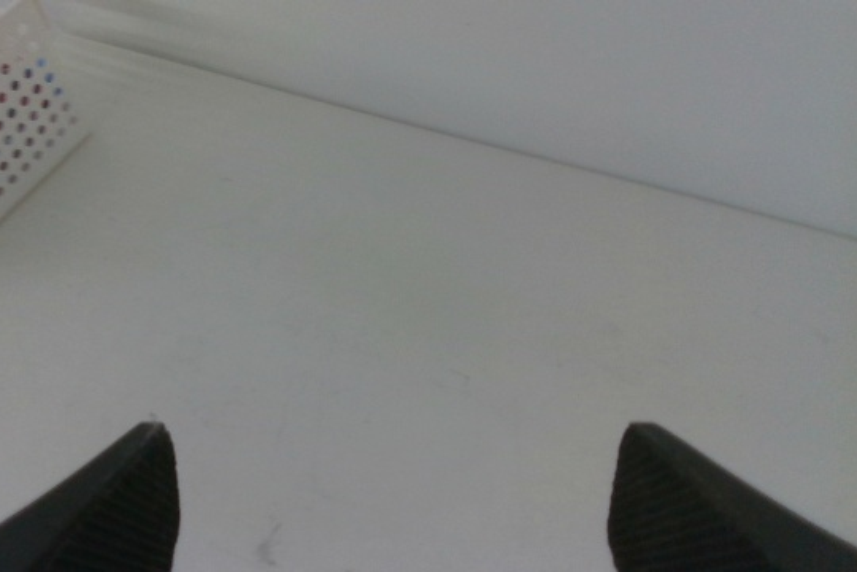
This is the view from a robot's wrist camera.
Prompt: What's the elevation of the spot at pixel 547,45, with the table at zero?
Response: Its height is 9.7 centimetres.

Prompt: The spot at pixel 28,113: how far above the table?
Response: It's 7.4 centimetres up.

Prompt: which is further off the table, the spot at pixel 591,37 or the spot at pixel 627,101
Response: It's the spot at pixel 591,37.

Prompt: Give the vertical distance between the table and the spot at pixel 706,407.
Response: Its height is 0.0 centimetres.

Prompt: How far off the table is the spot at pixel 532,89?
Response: It's 5.2 centimetres up.

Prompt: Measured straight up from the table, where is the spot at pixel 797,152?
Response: Its height is 5.6 centimetres.

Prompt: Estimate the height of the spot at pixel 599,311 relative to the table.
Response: Its height is 0.0 centimetres.

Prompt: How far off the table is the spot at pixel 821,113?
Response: It's 9.3 centimetres up.

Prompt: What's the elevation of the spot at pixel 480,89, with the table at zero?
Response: It's 3.8 centimetres up.

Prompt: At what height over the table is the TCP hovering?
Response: I'd estimate 32.3 centimetres.

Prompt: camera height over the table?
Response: It's 43.7 centimetres up.

